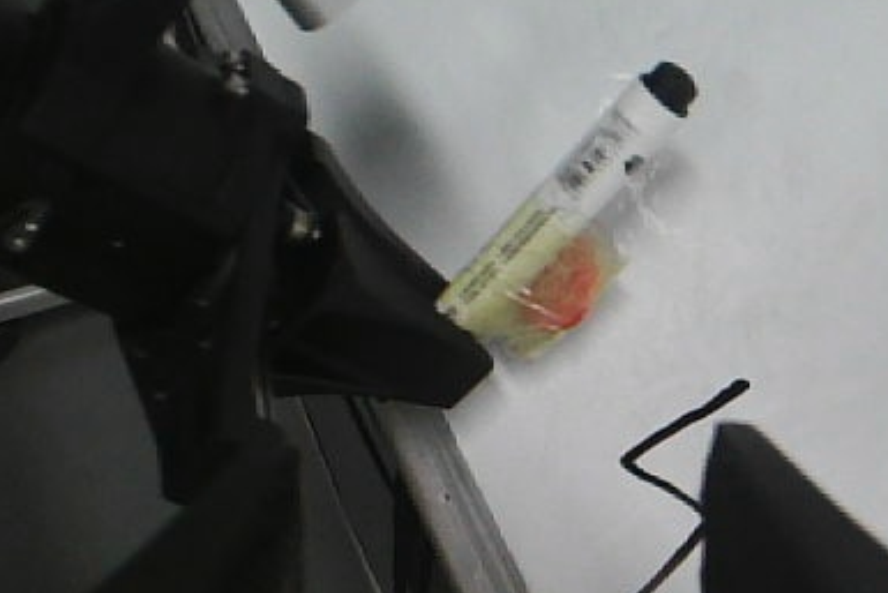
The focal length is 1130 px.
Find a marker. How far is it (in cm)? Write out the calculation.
Position in the image: (642, 118)
Opposite edges: (465, 326), (689, 77)
Apparent span = √((689 − 465)² + (326 − 77)²) = 335 px
Actual span ≈ 9.5 cm
Distance from the camera = focal length × actual span ÷ apparent span = 1130 × 9.5 ÷ 335 = 32.0 cm
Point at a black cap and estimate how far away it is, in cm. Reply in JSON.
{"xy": [670, 84], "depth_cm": 32.0}
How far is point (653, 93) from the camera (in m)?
0.320
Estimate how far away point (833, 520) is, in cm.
9.3
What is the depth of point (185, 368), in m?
0.260
